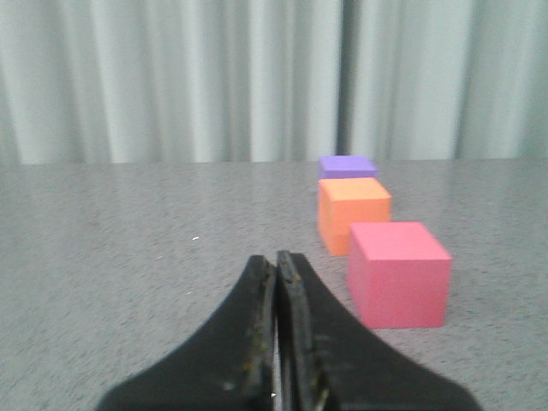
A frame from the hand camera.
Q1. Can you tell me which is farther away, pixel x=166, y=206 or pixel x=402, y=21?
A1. pixel x=402, y=21

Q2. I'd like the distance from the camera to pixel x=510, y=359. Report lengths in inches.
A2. 11.5

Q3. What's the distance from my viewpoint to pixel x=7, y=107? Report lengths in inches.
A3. 26.2

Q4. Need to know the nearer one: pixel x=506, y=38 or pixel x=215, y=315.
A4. pixel x=215, y=315

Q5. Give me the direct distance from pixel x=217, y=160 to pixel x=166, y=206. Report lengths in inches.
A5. 8.1

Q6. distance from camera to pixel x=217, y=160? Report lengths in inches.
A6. 28.4

